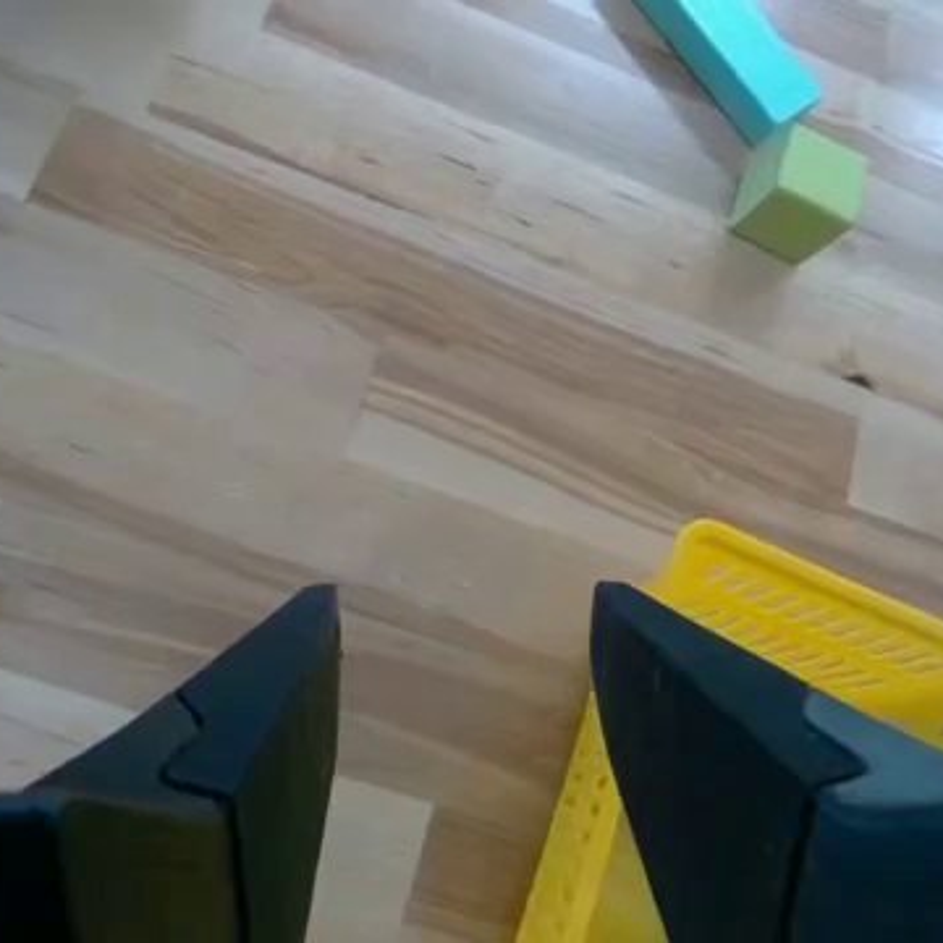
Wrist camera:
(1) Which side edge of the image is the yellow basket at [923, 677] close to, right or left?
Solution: Right
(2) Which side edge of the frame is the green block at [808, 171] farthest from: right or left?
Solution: Left
